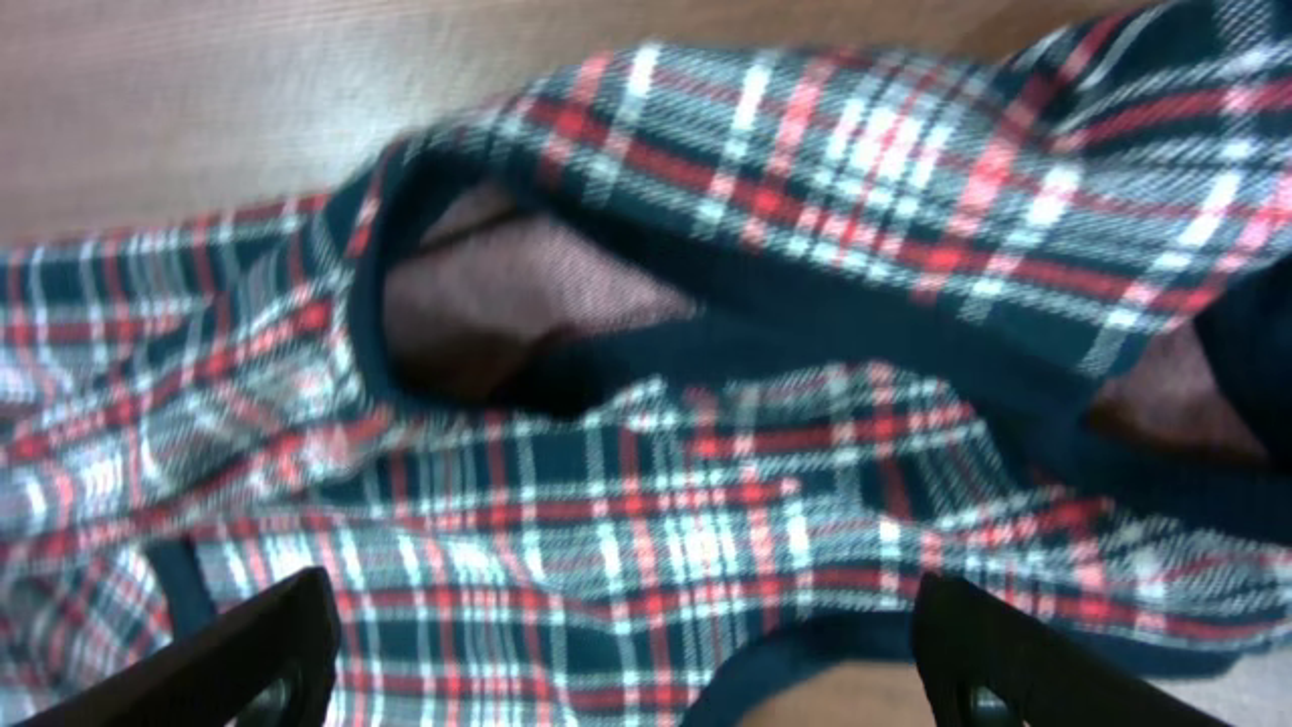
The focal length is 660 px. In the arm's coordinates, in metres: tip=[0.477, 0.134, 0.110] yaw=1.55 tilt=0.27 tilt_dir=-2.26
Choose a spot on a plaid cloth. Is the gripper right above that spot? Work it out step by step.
Plaid cloth: at (1046, 190)
Going straight down, the gripper lands at: (716, 395)
Error right in the picture ≈ 0.069 m
Error up in the picture ≈ 0.058 m
Picture right, in the arm's axes = (cos(yaw), sin(yaw)) = (cos(1.55), sin(1.55)) = (0.021, 1.000)
Picture up, in the arm's axes = (-sin(yaw), cos(yaw)) = (-1.000, 0.021)
Move = error right * picture right + error up * picture up = 0.069 * (0.021, 1.000) + 0.058 * (-1.000, 0.021) = (-0.057, 0.070) m
New position = tip + move = (0.477, 0.134) + (-0.057, 0.070) = (0.420, 0.204) m
Length of the move = sqrt((-0.057)^2 + 0.070^2) = 0.090 m
Lined up (within 0.02 m)? 0.090 >= 0.02, so no
